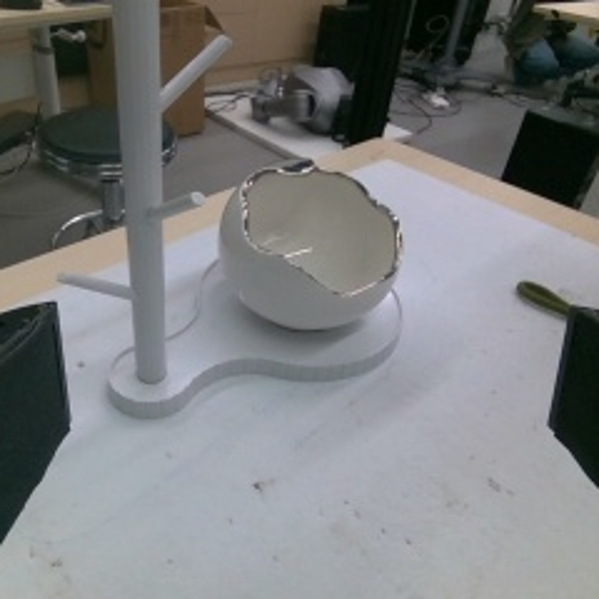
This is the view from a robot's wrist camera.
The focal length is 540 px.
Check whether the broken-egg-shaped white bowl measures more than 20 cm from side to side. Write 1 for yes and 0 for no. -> 0
